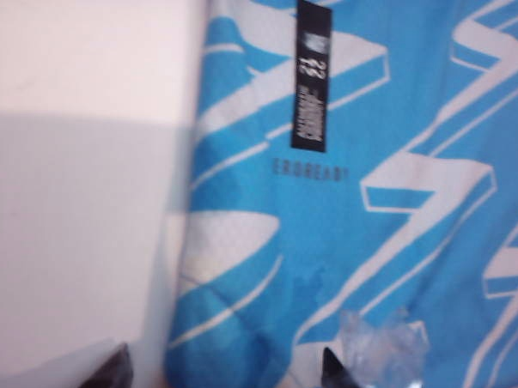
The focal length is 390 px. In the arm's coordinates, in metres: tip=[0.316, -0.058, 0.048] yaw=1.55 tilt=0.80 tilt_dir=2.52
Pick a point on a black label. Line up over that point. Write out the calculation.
Black label: at (311, 76)
Spot straight below the gripper: (213, 357)
Error right in the image ≈ 0.036 m
Error up in the image ≈ 0.089 m
Image right, in the arm's axes = (cos(yaw), sin(yaw)) = (cos(1.55), sin(1.55)) = (0.021, 1.000)
Image up, in the arm's axes = (-sin(yaw), cos(yaw)) = (-1.000, 0.021)
Move = error right × image right + error up × image up = 0.036 × (0.021, 1.000) + 0.089 × (-1.000, 0.021) = (-0.088, 0.038) m
Target = tip + move = (0.316, -0.058) + (-0.088, 0.038) = (0.228, -0.020) m
Length of the move = √((-0.088)² + 0.038²) = 0.096 m
Already lined up (within 0.02 m)? 0.096 ≥ 0.02, so no
